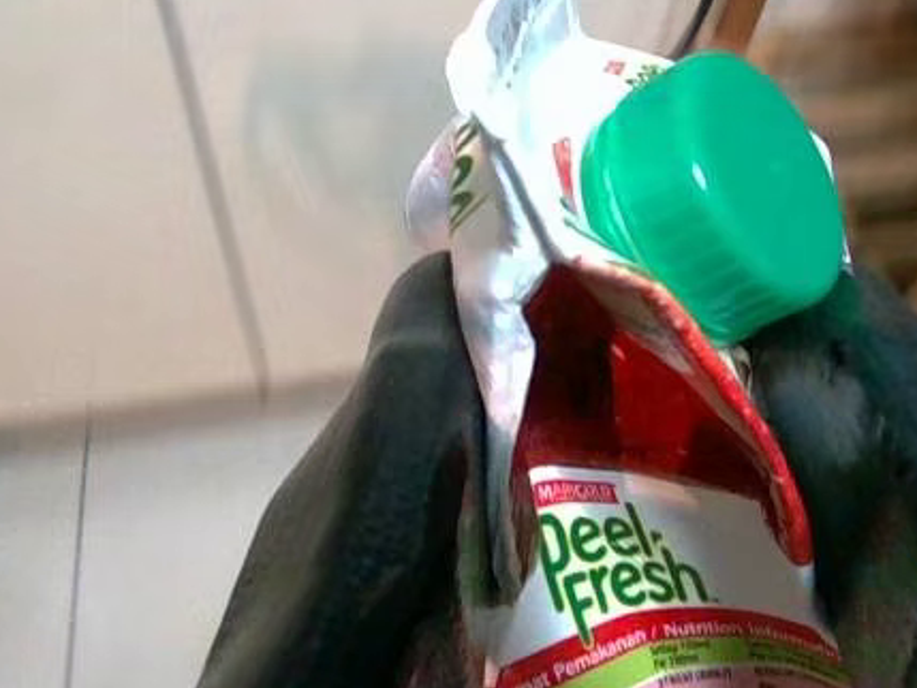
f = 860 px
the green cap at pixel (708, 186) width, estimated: 2.5 cm
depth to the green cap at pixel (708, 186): 7.0 cm
